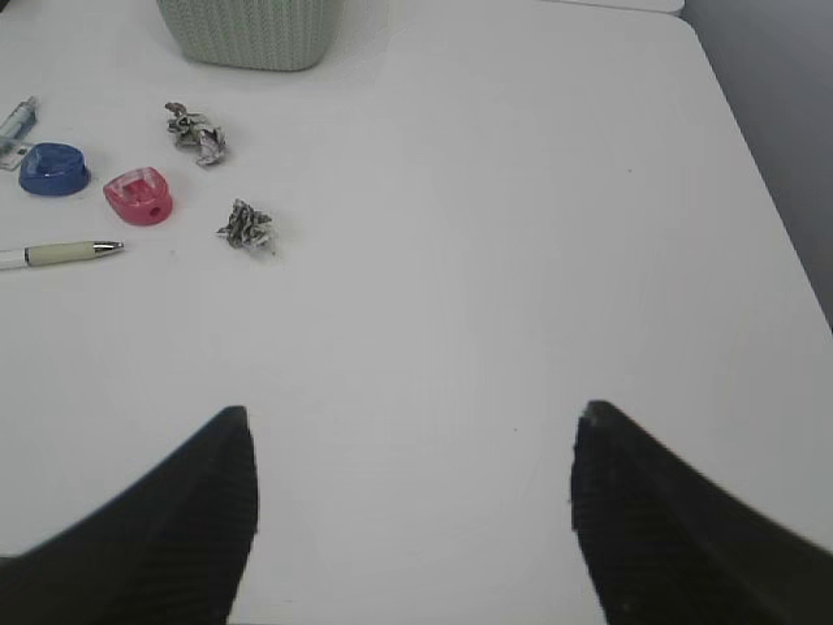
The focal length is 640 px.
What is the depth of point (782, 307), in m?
0.45
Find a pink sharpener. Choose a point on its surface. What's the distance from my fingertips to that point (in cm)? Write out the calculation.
Where the fingertips would meet: at (412, 422), depth: about 12.1 cm
Pink sharpener: at (137, 194), depth: about 43.0 cm
Ahead = object depth - fingertip depth = 43.0 - 12.1 = 30.9 cm
Right of the fingertips: about -18.7 cm
Down from the fingertips: about -8.8 cm
Straight-line distance = sqrt(ahead^2 + right^2 + down^2) = sqrt(30.9^2 + (-18.7)^2 + (-8.8)^2) = 37.2 cm
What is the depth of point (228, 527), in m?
0.10
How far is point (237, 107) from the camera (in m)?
0.52
